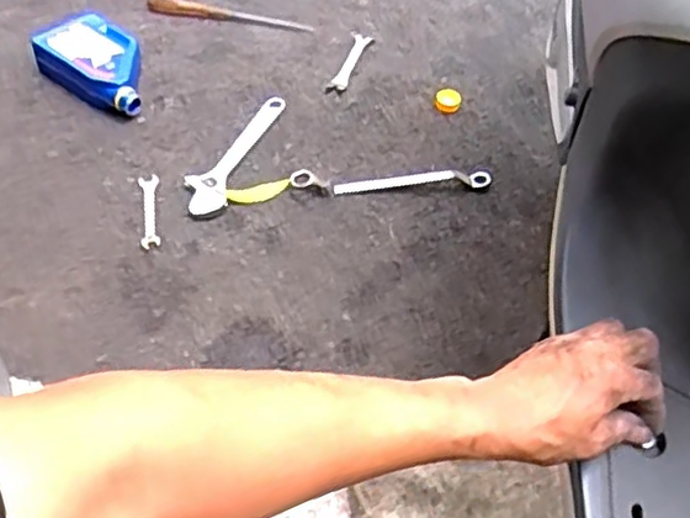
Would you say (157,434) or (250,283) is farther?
(250,283)

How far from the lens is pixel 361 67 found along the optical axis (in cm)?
137.5

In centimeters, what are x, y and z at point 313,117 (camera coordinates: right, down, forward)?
(-5.1, -23.2, 128.7)

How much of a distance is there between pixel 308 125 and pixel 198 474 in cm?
96.5

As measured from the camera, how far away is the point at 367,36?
4.740ft

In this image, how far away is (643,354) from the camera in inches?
20.39

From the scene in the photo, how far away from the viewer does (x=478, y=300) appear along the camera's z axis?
1.03 meters

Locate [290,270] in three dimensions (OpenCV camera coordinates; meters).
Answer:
(-0.074, 0.016, 1.056)

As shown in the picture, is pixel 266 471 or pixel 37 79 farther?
pixel 37 79

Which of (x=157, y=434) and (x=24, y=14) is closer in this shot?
(x=157, y=434)

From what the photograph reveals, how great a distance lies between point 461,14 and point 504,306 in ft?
2.46

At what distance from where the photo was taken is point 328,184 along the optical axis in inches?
45.73

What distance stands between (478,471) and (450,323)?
0.665ft

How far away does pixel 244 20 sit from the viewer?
145.7 cm

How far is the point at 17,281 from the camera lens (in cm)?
103.3

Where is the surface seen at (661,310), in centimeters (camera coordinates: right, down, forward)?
(23.8, 3.8, 58.1)

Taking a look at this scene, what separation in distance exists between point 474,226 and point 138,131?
544 millimetres

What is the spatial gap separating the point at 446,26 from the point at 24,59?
758 millimetres

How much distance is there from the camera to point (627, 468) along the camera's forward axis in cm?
52.7

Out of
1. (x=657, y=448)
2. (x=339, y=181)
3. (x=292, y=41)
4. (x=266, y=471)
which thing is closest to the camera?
(x=266, y=471)

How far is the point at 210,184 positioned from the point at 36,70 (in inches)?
15.85

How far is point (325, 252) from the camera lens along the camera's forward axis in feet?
3.57

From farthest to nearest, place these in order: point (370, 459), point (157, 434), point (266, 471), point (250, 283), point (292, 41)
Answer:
point (292, 41)
point (250, 283)
point (370, 459)
point (266, 471)
point (157, 434)
